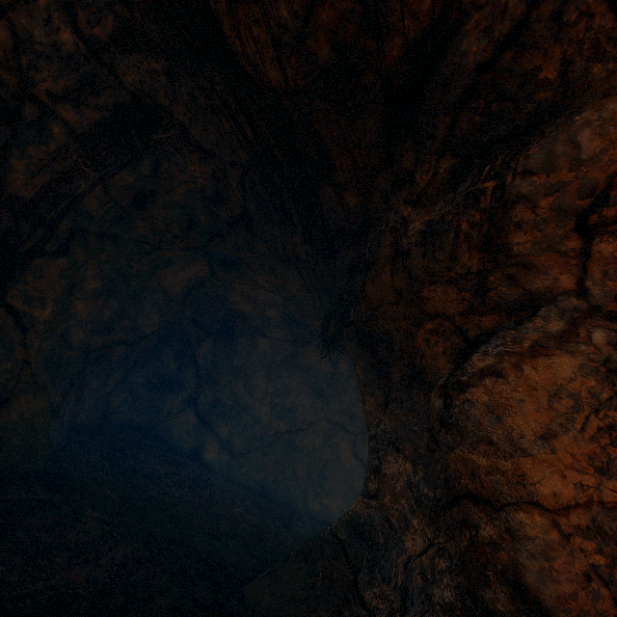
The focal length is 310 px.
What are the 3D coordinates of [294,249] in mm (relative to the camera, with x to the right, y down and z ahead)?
(-270, -1146, 5961)

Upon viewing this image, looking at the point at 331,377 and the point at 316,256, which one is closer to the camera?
the point at 316,256

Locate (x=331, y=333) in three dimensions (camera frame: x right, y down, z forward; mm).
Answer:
(400, 434, 5445)

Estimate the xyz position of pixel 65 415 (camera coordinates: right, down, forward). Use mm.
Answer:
(-4577, 2021, 5801)

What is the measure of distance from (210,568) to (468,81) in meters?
5.47

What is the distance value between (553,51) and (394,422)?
3.91 metres

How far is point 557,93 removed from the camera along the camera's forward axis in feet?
6.71

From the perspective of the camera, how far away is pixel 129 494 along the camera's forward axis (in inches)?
185

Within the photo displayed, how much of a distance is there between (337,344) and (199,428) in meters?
5.84

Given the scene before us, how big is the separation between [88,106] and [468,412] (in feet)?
16.0

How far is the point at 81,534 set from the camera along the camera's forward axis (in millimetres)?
3281

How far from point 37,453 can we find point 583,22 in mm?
6723

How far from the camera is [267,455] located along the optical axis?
881 cm

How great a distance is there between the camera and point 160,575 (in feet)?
10.7

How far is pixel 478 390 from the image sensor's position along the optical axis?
2104 mm

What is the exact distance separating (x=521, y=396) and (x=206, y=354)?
890cm

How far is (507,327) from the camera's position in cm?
223

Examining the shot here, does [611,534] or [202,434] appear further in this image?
[202,434]

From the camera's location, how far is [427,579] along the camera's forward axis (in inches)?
95.7

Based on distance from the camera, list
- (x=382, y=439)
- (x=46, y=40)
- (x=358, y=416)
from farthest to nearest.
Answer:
1. (x=358, y=416)
2. (x=382, y=439)
3. (x=46, y=40)

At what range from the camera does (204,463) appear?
8.63m

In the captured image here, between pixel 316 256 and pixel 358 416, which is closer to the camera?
pixel 316 256

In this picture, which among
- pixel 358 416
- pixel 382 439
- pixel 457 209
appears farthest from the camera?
pixel 358 416
